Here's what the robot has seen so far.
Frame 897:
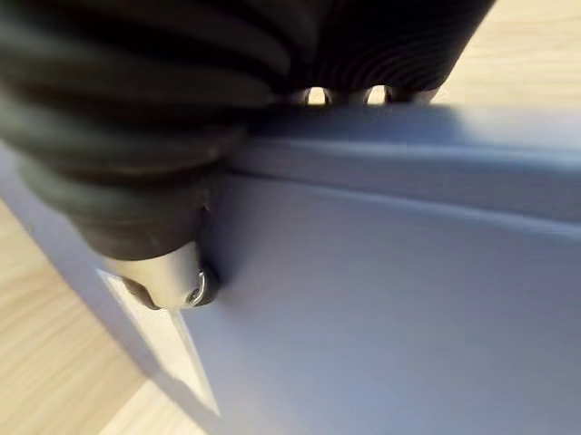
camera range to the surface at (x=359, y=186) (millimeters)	65
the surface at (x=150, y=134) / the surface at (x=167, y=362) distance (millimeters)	241
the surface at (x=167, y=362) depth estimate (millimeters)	246
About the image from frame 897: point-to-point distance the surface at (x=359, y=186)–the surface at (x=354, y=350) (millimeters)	61
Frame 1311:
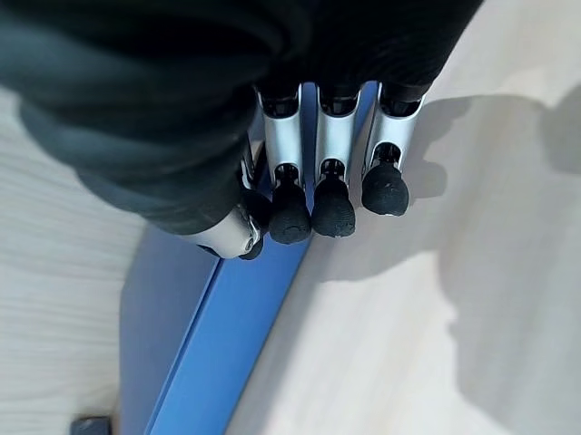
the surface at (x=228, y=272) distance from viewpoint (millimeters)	150
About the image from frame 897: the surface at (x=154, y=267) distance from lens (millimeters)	86
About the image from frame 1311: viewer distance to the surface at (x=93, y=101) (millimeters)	42
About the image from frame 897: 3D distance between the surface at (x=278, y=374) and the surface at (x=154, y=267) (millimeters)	90
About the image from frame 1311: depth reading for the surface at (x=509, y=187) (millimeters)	128
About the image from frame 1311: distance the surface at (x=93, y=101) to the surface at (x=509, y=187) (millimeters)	157
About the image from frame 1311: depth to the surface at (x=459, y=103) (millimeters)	155
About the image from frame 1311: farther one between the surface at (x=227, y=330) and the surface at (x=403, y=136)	surface at (x=227, y=330)
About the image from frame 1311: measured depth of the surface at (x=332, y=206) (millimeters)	111
